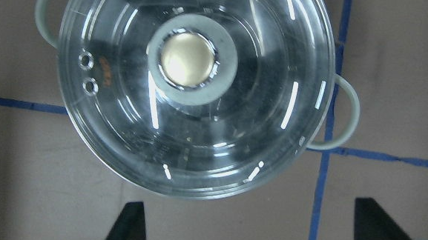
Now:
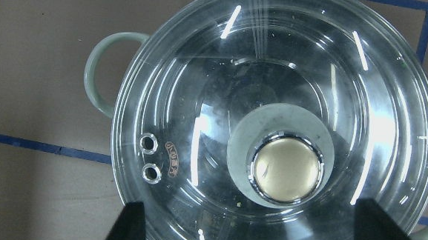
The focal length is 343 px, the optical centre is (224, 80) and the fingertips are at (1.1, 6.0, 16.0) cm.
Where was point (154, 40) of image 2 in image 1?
out of view
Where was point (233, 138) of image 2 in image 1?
[152, 44]
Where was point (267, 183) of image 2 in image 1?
[172, 69]
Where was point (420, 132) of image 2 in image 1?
[314, 38]
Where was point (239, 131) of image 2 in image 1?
[155, 35]
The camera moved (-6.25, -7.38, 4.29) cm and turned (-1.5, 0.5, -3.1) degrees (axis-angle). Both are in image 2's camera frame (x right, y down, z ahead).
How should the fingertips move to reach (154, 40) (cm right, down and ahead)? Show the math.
In image 1: out of view, so can't triangulate
Estimated depth ≈ 25.3 cm
Right of the camera = (x − centre x) × depth / focal length = (154 − 224) × 25.3 / 343 = -5.2 cm
Down from the camera = (y − centre y) × depth / focal length = (40 − 80) × 25.3 / 343 = -3.0 cm
Offset = (right, down, depth) − fingertips = (-5.2, -3.0, 25.3) − (1.1, 6.0, 16.0) = (-6.3, -9.0, 9.3) cm
Between the fingers? no
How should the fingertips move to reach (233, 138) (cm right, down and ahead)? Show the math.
In image 1: (152, 44)
Lens distortion: small
With the camera's turn undone = (152, 44) rotated by (1.5, -0.5, 3.1) degrees = (151, 31)
Disparity in y = 31 − 138 = -107 px
Pixels from centre = 31 − 80 = -49 px
Depth = (focal length × move down − pixels from centre × move ahead) / disparity = (343 × (-7.38) − (-49) × 4.29) / (-107) = (-2531.34 − (-210.21)) / (-107) = -2321.13 / (-107) = 21.7 cm
Right of the camera = (x − centre x) × depth / focal length = (233 − 224) × 21.7 / 343 = 0.6 cm
Down from the camera = (y − centre y) × depth / focal length = (138 − 80) × 21.7 / 343 = 3.7 cm
Offset = (right, down, depth) − fingertips = (0.6, 3.7, 21.7) − (1.1, 6.0, 16.0) = (-0.5, -2.3, 5.7) cm
Between the fingers? no
